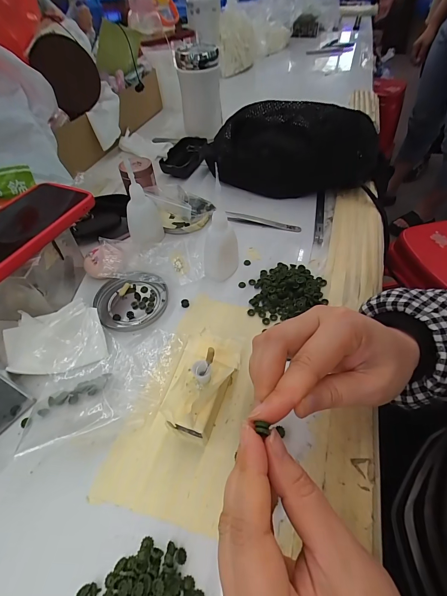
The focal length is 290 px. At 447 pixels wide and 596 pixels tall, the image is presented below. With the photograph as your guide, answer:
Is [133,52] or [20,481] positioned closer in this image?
[20,481]

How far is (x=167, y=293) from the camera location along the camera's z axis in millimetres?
326

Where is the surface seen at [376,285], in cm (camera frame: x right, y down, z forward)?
(16.9, -1.4, 32.0)

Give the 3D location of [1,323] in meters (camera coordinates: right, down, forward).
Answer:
(-0.241, 0.027, 0.313)

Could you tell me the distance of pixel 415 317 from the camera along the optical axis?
0.24m

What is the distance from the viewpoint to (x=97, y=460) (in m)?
0.22

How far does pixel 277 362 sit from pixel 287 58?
49.74 inches

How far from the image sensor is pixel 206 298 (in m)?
0.32

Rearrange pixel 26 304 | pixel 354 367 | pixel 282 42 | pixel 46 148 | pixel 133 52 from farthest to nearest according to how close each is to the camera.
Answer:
pixel 282 42 → pixel 133 52 → pixel 46 148 → pixel 26 304 → pixel 354 367

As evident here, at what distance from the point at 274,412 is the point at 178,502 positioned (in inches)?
4.61

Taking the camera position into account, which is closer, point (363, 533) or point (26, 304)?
point (363, 533)

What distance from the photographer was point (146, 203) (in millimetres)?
352

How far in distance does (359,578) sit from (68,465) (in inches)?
8.07

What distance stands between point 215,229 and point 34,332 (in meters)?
0.20

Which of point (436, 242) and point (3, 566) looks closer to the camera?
point (3, 566)

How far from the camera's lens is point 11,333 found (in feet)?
0.90

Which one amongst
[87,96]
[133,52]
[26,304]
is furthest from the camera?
[133,52]

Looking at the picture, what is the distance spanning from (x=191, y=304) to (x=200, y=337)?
72 mm

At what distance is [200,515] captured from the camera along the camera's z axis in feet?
0.66

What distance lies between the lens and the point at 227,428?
9.27 inches

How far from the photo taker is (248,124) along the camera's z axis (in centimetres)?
40.8

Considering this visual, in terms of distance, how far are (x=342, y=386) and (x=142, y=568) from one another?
0.17m

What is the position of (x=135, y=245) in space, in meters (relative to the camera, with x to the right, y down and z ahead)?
(-0.110, -0.066, 0.362)
